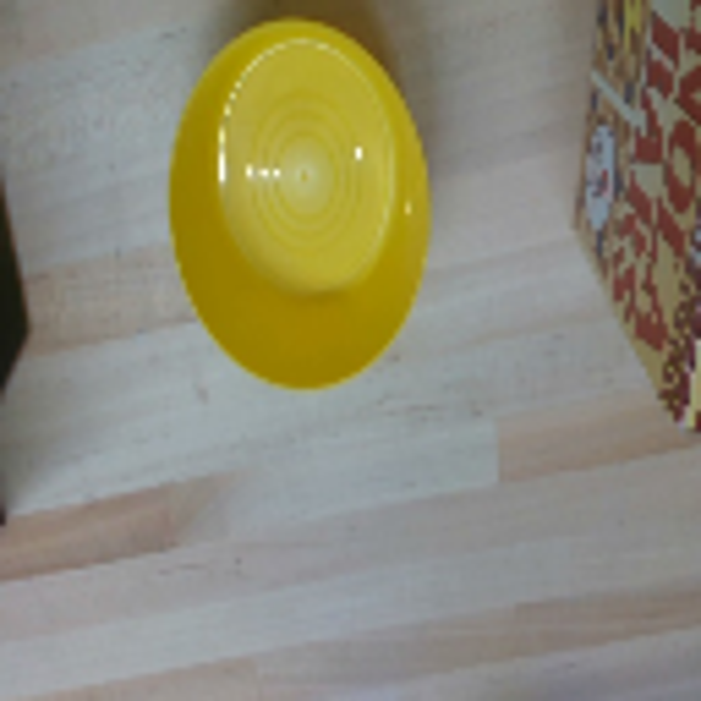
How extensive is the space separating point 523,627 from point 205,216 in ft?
0.930

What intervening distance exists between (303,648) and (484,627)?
0.119 m

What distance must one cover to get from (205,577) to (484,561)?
176 millimetres

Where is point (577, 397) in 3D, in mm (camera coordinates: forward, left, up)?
(381, -127, -20)

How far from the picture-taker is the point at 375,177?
0.335 m

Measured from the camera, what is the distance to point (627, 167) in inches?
11.11

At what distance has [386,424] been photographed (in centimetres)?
38.8

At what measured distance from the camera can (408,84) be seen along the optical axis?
320 millimetres

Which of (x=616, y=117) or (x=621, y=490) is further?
(x=621, y=490)

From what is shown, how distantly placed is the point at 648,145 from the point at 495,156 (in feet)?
0.269

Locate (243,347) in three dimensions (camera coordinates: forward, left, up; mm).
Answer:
(333, 53, 0)

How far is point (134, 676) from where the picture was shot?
1.509 ft

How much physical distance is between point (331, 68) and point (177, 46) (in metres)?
0.071

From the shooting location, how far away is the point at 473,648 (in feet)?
1.480

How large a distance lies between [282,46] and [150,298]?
122 millimetres

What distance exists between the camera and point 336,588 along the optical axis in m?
0.433

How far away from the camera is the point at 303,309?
0.352 m

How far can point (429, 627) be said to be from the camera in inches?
17.49

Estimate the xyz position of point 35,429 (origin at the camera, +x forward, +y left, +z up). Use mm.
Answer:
(389, 180, -35)
